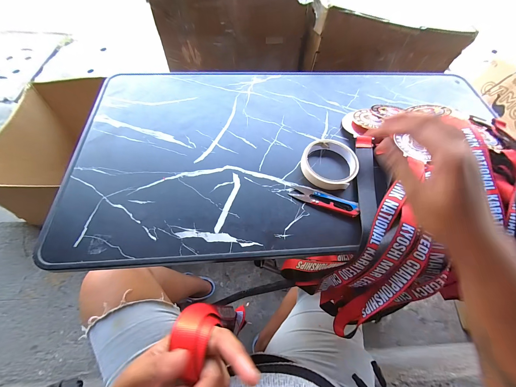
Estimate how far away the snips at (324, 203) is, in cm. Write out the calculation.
Edges: (290, 191), (359, 214)
Physical size ≈ 10.9 cm
Size in the image = √((359 − 290)² + (214 − 191)²) = 73 px
Focal length ≈ 220 px
Distance = focal length × physical size ÷ size in the image = 220 × 10.9 ÷ 73 = 32.8 cm
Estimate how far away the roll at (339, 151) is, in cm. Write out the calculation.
Edges: (299, 164), (359, 164)
Physical size ≈ 9.6 cm
Size in the image = 359 − 299 = 60 px
Distance = focal length × physical size ÷ size in the image = 220 × 9.6 ÷ 60 = 35.2 cm
